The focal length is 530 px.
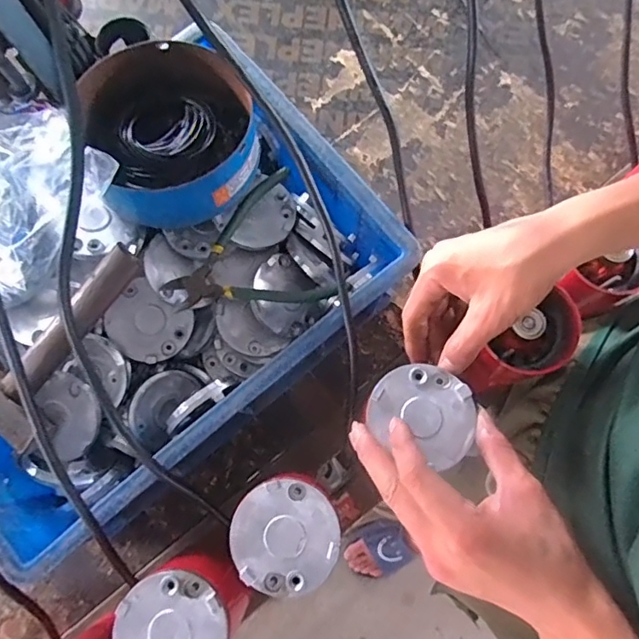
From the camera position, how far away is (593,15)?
658 mm

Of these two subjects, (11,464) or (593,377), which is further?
(11,464)

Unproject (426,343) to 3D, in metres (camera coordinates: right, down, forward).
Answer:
(0.082, 0.019, 0.406)

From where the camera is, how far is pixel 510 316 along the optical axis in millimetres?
348

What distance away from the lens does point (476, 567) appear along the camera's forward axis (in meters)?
0.303

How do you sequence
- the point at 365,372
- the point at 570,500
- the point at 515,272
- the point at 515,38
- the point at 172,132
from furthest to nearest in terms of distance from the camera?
the point at 515,38 → the point at 365,372 → the point at 172,132 → the point at 570,500 → the point at 515,272

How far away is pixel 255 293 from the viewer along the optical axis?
1.458 feet

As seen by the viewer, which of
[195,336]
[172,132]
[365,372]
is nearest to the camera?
[172,132]

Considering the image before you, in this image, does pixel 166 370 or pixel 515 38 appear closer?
pixel 166 370

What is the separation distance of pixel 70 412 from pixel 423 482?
0.295 metres

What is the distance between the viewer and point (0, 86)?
0.536m

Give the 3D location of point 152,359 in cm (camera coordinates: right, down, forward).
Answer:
(-14.9, 3.5, 47.0)

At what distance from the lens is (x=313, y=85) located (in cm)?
63.7

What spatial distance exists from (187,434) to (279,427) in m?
0.167

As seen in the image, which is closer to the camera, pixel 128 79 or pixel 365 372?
pixel 128 79

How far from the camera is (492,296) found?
1.138 ft

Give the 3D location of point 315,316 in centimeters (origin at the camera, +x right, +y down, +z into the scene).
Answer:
(-0.3, -0.3, 48.1)

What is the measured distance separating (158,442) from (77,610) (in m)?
0.200

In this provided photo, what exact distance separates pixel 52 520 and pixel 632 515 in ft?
1.420

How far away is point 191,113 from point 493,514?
0.379m

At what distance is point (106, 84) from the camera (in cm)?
43.2

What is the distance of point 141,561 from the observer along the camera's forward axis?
516mm

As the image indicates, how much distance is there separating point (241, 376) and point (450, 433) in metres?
0.205
